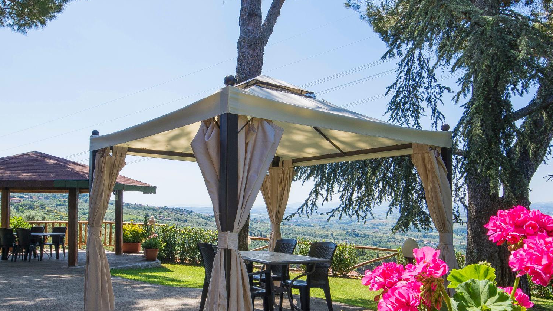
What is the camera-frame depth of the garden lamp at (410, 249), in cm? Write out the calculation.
Edge pixels: (410, 237), (410, 262)
Physical size parallel to the image plane ~ 31.1 cm
Apparent size = 262 - 237 = 25 px
Focal length ~ 450 px
Depth = focal length * physical size / apparent size = 450 * 31.1 / 25 = 559.8 cm
